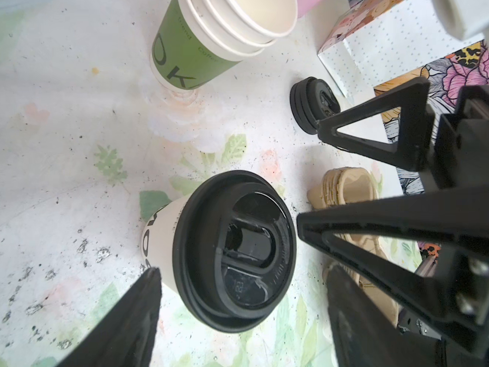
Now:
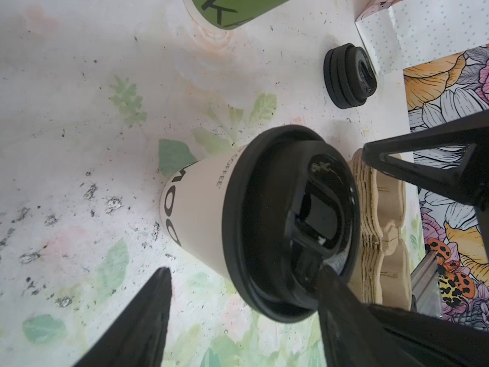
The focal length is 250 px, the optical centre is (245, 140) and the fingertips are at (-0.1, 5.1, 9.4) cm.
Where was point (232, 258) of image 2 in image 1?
[181, 290]
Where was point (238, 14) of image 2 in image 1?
[196, 79]
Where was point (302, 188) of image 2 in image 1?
[225, 228]
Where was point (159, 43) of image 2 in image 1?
[134, 111]
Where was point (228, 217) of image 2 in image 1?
[176, 258]
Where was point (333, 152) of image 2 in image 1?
[264, 189]
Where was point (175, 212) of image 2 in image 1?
[150, 253]
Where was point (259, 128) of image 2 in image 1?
[230, 167]
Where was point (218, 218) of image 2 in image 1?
[170, 259]
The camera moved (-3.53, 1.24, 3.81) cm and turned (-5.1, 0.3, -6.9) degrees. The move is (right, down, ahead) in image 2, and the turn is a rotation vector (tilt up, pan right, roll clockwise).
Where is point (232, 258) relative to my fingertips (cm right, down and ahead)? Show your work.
Same point in image 1: (181, 290)
Lens distortion: small
With the camera's turn undone = (181, 290) rotated by (5.1, -0.3, 6.9) degrees = (167, 253)
Shift in x = 167 - 232 = -65 px
Pixels from centre = 167 - 245 = -78 px
Depth = (focal length * move right - pixels from centre * move ahead) / shift = (250 * (-3.53) - (-78) * 3.81) / (-65) = (-882.5 - (-297.18)) / (-65) = -585.32 / (-65) = 9.0 cm
Right of the camera ≈ -0.5 cm
Down from the camera ≈ 4.0 cm
From the fingertips = (right, down, depth) - fingertips = (-0.5, 4.0, 9.0) - (-0.1, 5.1, 9.4) = (-0.4, -1.1, -0.4) cm
Between the fingers? maybe
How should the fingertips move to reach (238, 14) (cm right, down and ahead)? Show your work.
Same point in image 1: (196, 79)
Lens distortion: small
With the camera's turn undone = (196, 79) rotated by (5.1, -0.3, 6.9) degrees = (203, 49)
Shift in x = 203 - 238 = -35 px
Pixels from centre = 203 - 245 = -42 px
Depth = (focal length * move right - pixels from centre * move ahead) / shift = (250 * (-3.53) - (-42) * 3.81) / (-35) = (-882.5 - (-160.02)) / (-35) = -722.48 / (-35) = 20.6 cm
Right of the camera ≈ -0.6 cm
Down from the camera ≈ -9.7 cm
From the fingertips = (right, down, depth) - fingertips = (-0.6, -9.7, 20.6) - (-0.1, 5.1, 9.4) = (-0.5, -14.8, 11.2) cm
Between the fingers? no
